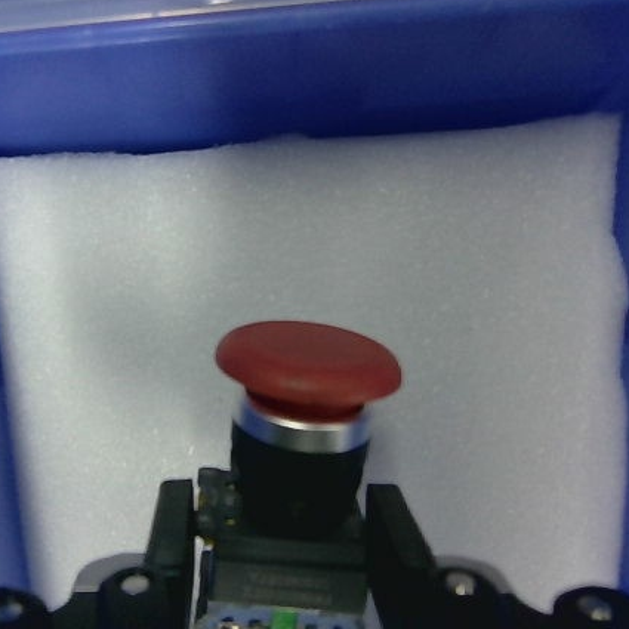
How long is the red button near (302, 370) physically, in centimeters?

3.4 centimeters

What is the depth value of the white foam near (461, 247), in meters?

0.186 meters

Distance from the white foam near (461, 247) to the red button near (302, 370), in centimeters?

8.1 centimeters

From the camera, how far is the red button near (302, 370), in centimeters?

12.6 centimeters

